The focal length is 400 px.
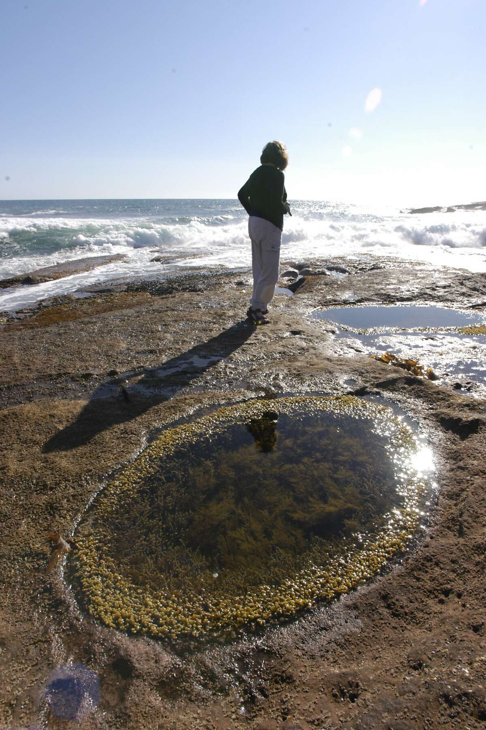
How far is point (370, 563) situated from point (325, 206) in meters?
77.0

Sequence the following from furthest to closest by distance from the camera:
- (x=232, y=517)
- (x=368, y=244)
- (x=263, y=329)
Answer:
(x=368, y=244)
(x=263, y=329)
(x=232, y=517)

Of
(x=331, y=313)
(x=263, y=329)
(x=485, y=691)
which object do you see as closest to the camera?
(x=485, y=691)

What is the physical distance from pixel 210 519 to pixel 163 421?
97cm

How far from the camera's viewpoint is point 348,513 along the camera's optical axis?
1.87m

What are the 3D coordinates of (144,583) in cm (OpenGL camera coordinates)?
(-38, -86, -157)

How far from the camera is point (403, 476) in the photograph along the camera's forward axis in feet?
6.95

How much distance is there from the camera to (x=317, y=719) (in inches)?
44.3

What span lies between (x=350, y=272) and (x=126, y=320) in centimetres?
524

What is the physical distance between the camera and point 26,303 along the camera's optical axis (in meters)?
6.76

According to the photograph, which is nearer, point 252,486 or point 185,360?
point 252,486

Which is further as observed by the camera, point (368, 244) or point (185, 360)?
point (368, 244)

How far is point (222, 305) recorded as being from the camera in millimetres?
5637

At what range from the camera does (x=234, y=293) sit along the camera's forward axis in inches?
251

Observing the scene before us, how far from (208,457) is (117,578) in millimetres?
814

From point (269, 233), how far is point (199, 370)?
6.31 feet

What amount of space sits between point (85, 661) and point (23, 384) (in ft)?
7.94

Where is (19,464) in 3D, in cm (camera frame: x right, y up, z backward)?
(-124, -55, -222)

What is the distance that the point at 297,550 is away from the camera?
5.56 ft

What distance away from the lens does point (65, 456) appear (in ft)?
7.50

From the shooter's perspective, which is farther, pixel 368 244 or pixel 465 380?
pixel 368 244

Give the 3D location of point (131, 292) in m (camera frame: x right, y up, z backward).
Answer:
(-1.98, 1.29, -7.11)

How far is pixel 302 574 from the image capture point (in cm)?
159
